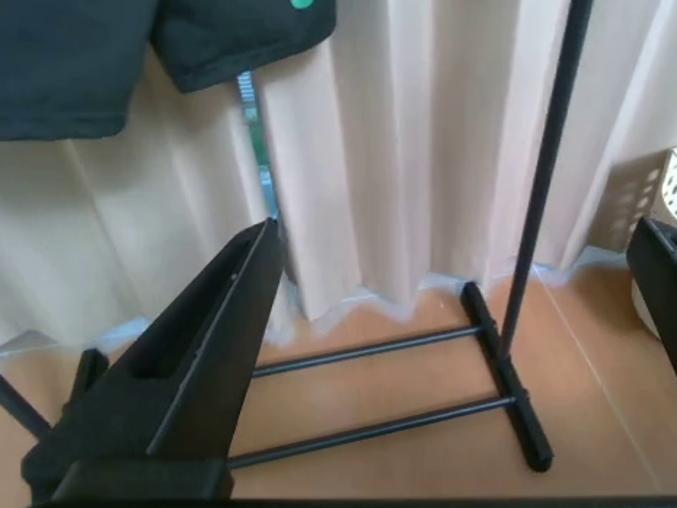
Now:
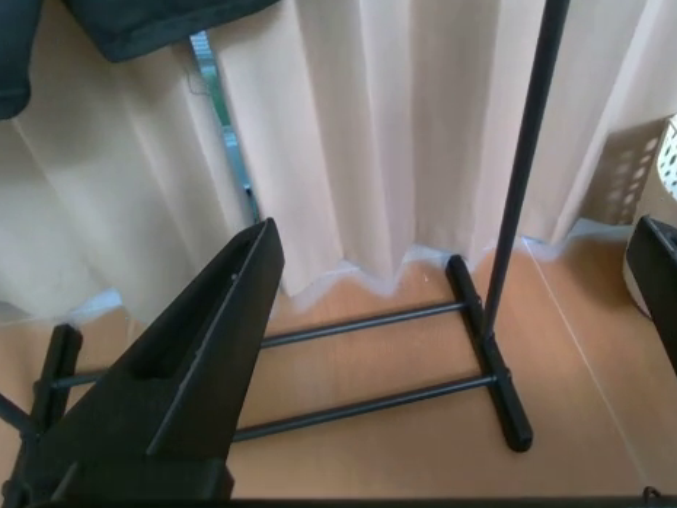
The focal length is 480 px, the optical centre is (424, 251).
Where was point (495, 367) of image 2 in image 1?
[513, 388]
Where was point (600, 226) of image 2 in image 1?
[608, 253]
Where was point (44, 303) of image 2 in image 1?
[73, 329]
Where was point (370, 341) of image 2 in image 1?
[389, 364]
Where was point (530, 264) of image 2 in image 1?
[541, 289]
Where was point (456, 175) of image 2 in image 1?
[472, 203]
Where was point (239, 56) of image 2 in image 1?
[280, 91]
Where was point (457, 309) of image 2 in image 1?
[473, 333]
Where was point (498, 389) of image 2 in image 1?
[517, 409]
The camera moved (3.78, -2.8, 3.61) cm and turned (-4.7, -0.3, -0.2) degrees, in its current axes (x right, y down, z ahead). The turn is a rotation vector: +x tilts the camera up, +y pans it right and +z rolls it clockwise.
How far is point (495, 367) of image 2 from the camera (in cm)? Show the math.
In image 1: (513, 388)
Lens distortion: small
Without the rotation = (513, 388) rotated by (4.7, 0.3, 0.2) degrees = (513, 347)
Parallax in y = 347 - 367 = -20 px
Pixels from centre = 347 - 251 = 96 px
Depth = (focal length * move down - pixels from centre * move ahead) / parallax = (480 * (-2.8) - 96 * 3.61) / (-20) = (-1344 - 346.56) / (-20) = -1690.56 / (-20) = 84.5 cm
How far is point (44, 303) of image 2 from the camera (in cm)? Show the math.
In image 1: (73, 329)
Lens distortion: small
Without the rotation = (73, 329) rotated by (4.7, 0.3, 0.2) degrees = (80, 288)
Parallax in x = 80 - 44 = 36 px
Pixels from centre = 80 - 424 = -344 px
Depth = (focal length * move right - pixels from centre * move ahead) / parallax = (480 * 3.78 - (-344) * 3.61) / 36 = (1814.4 - (-1241.84)) / 36 = 3056.24 / 36 = 84.9 cm
